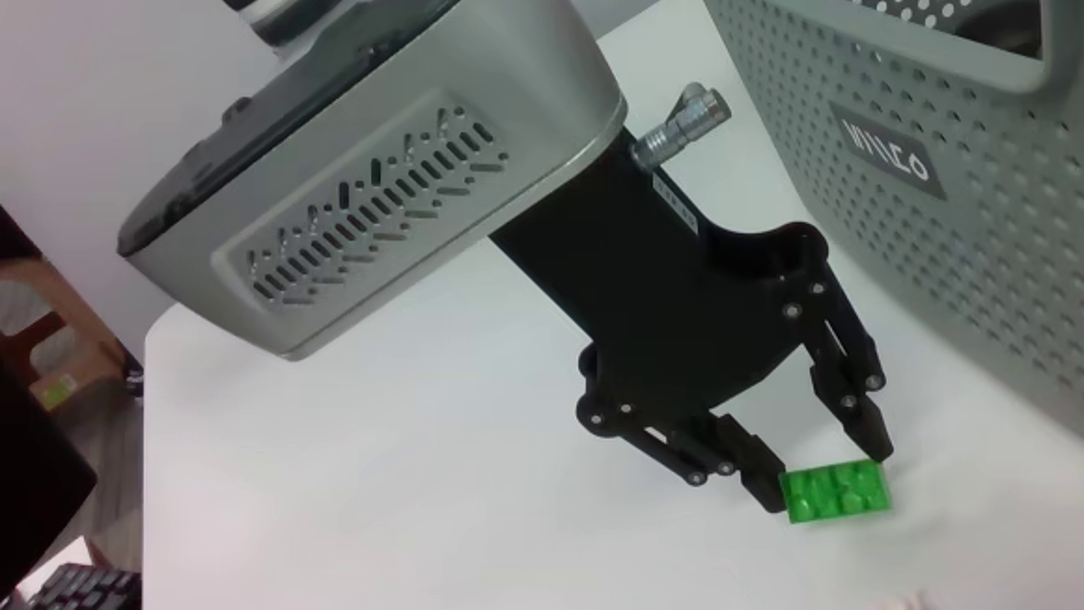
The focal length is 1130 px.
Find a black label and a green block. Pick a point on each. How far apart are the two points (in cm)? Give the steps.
Black label: pixel (898, 153), depth ≈ 34.5 cm
Green block: pixel (844, 489), depth ≈ 37.0 cm
Gap in the image plane ≈ 11.0 cm
Depth gap = 37.0 - 34.5 = 2.5 cm
Total distance = sqrt(gap in the image plane^2 + depth gap^2) = sqrt(11.0^2 + 2.5^2) = 11.3 cm
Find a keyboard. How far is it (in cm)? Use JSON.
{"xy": [88, 581], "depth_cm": 88.7}
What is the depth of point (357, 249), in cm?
23.9
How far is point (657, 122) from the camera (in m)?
0.66
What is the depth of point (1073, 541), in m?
0.33
